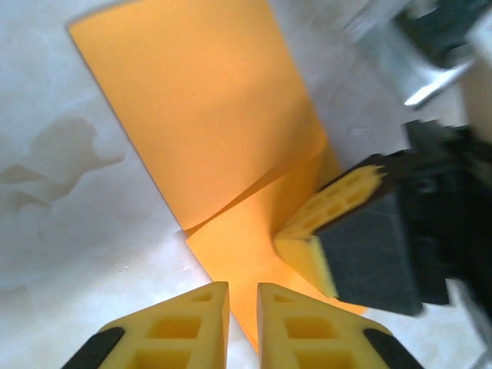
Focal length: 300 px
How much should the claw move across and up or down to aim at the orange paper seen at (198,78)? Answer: Left: 22 millimeters / up: 55 millimeters.
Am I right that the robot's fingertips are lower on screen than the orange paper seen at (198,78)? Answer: Yes.
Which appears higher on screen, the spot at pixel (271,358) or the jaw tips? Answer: The jaw tips.
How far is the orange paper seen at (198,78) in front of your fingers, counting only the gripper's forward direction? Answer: 85 millimeters.
